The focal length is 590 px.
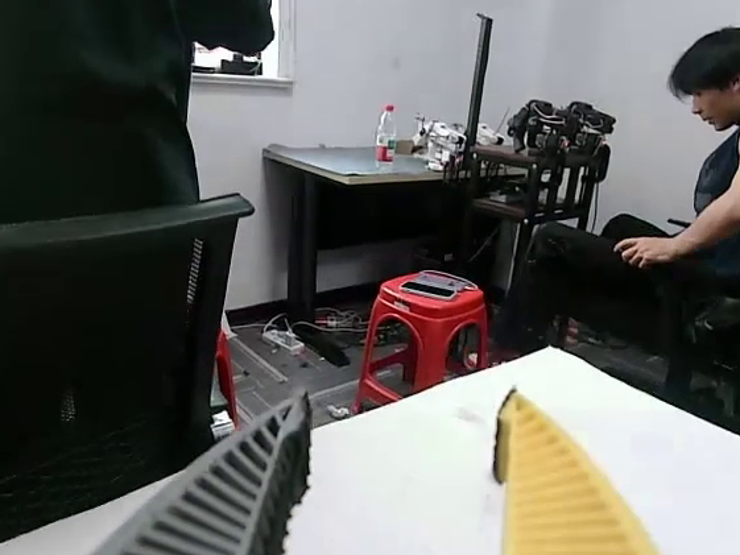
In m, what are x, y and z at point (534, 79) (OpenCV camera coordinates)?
(0.695, -0.835, 2.551)

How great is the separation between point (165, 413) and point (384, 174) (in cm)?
124.6

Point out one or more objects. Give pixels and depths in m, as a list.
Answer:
- black chair (67, 351): 0.477 m
- white table (383, 496): 0.405 m

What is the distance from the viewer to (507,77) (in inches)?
97.68

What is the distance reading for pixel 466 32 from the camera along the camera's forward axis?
232.5 cm

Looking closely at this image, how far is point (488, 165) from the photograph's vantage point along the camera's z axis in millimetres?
1719

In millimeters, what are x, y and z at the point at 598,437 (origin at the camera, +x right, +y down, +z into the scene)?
(181, 127, 478)

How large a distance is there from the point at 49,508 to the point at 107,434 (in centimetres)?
7.5

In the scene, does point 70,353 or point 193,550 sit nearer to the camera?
point 193,550

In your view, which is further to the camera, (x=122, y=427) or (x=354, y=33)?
(x=354, y=33)

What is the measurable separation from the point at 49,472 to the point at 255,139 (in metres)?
1.61

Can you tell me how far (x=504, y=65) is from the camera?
8.073 feet

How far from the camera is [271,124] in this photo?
2.01 metres

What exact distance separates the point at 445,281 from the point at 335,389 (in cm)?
45.4

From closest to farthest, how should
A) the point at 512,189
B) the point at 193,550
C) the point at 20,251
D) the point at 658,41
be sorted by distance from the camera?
the point at 193,550
the point at 20,251
the point at 512,189
the point at 658,41

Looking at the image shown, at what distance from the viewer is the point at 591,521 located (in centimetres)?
8.4

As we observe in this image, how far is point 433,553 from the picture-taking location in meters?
0.36

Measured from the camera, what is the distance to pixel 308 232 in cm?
197.1
